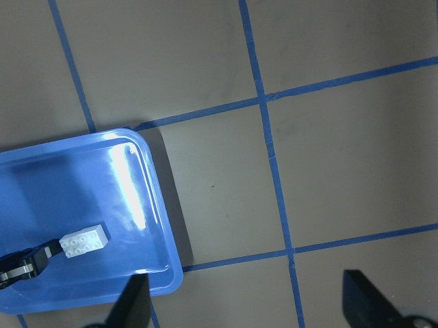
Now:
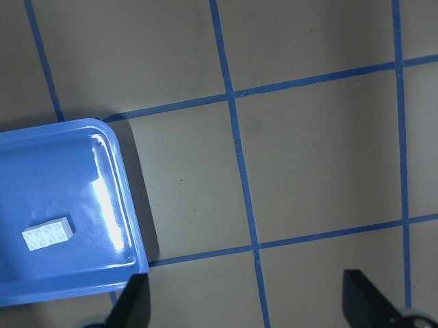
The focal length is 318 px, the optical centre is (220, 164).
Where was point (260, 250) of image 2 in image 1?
[294, 254]
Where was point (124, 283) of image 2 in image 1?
[160, 288]
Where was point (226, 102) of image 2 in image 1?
[257, 106]
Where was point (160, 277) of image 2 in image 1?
[194, 282]
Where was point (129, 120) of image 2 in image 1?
[159, 128]
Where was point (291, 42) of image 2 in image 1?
[326, 40]
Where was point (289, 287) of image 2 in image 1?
[325, 291]
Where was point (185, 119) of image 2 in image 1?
[215, 125]
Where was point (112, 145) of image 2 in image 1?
[144, 153]
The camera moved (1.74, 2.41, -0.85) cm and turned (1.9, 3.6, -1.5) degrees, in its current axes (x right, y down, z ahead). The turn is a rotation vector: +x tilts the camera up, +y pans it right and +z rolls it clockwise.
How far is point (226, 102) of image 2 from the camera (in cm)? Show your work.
Same point in image 1: (257, 106)
Lens distortion: small
With the camera's turn undone = (257, 106) rotated by (-1.9, -3.6, 1.5) degrees = (238, 118)
Shift in y = 118 − 102 = 16 px
Pixels from centre = 118 − 164 = -46 px
Depth = (focal length × move down − pixels from centre × move ahead) ÷ shift = (318 × 2.41 − (-46) × (-0.85)) ÷ 16 = (766.38 − 39.1) ÷ 16 = 727.28 ÷ 16 = 45.5 cm
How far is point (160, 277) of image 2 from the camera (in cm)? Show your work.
Same point in image 1: (194, 282)
Lens distortion: small
With the camera's turn undone = (194, 282) rotated by (-1.9, -3.6, 1.5) degrees = (170, 294)
Shift in y = 294 − 277 = 17 px
Pixels from centre = 294 − 164 = 130 px
Depth = (focal length × move down − pixels from centre × move ahead) ÷ shift = (318 × 2.41 − 130 × (-0.85)) ÷ 17 = (766.38 − (-110.5)) ÷ 17 = 876.88 ÷ 17 = 51.6 cm
